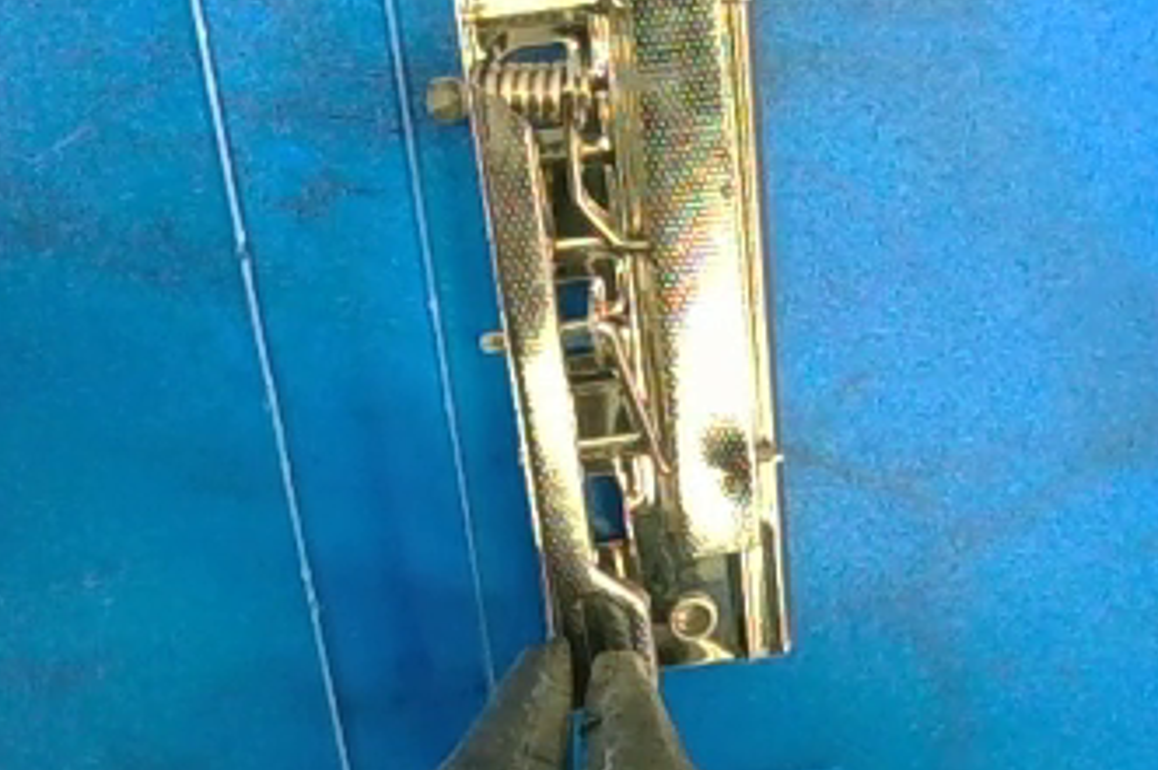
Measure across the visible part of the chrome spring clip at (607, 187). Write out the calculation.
Real size ≈ 2.8 cm
Edges: (483, 197), (759, 177)
Apparent size = √((759 − 483)² + (197 − 177)²) = 277 px
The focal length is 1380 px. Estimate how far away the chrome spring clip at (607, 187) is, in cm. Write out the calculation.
Distance from the camera = focal length × real size / apparent size = 1380 × 2.8 / 277 = 13.9 cm
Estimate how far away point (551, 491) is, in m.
0.146
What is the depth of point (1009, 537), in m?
0.166
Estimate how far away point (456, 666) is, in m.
0.160
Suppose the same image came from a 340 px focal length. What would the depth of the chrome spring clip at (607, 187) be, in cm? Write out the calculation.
Distance from the camera = focal length × real size / apparent size = 340 × 2.8 / 277 = 3.4 cm
